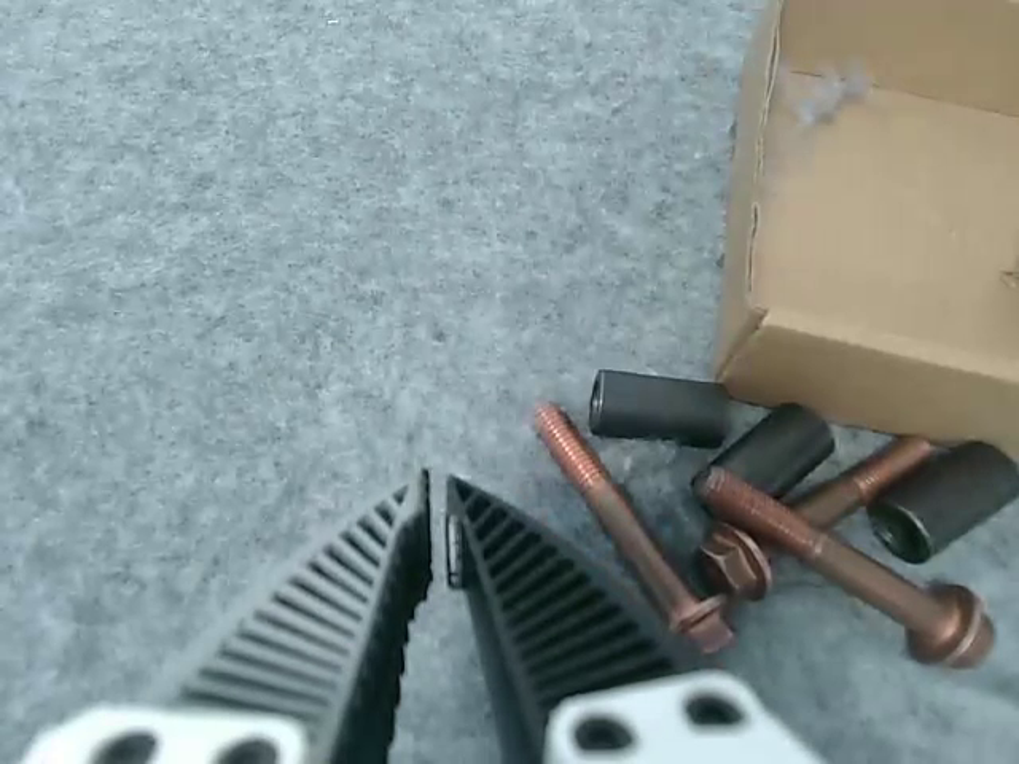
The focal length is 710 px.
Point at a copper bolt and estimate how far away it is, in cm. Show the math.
Position in the image: (691, 616)
Edge pixels: (536, 429), (725, 645)
Span in the image = √((725 - 536)² + (645 - 429)²) = 287 px
True span ≈ 6.6 cm
Depth = focal length · true span / span in the image = 710 · 6.6 / 287 = 16.3 cm
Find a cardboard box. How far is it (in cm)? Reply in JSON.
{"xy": [871, 295], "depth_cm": 21.1}
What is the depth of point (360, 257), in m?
0.216
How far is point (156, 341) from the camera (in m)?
0.202
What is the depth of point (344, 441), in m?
0.187
